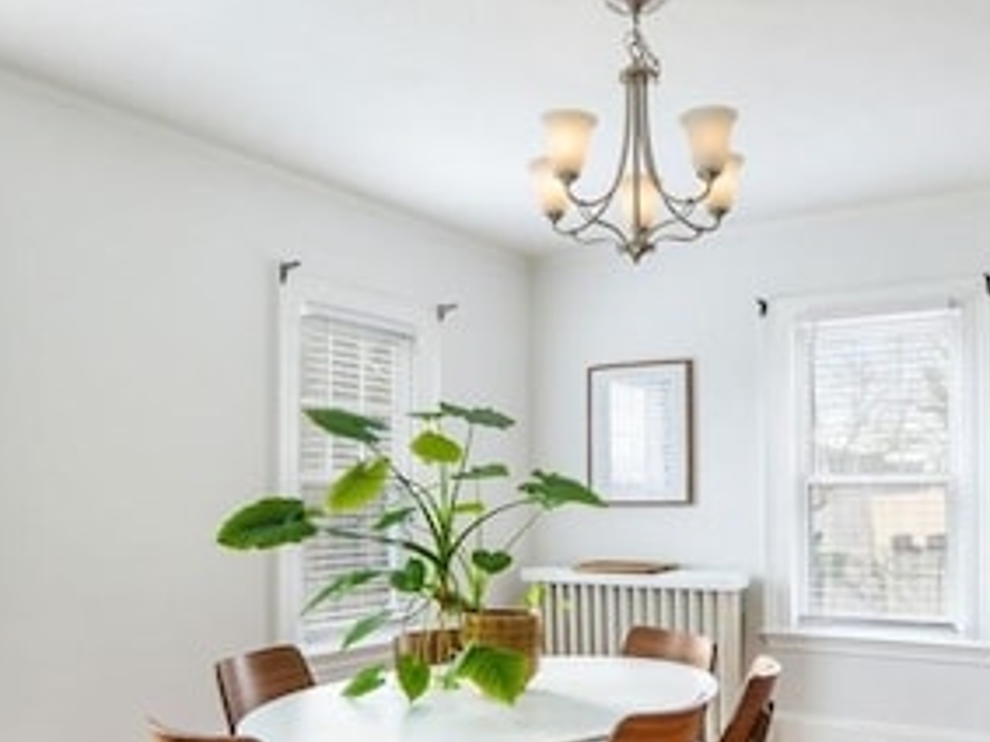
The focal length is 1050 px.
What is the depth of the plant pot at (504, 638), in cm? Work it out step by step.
Edges: (462, 638), (542, 638)
True span ≈ 21.1 cm
Span in pixels = 542 − 462 = 80 px
Distance from the camera = focal length × true span / span in pixels = 1050 × 21.1 / 80 = 276.9 cm
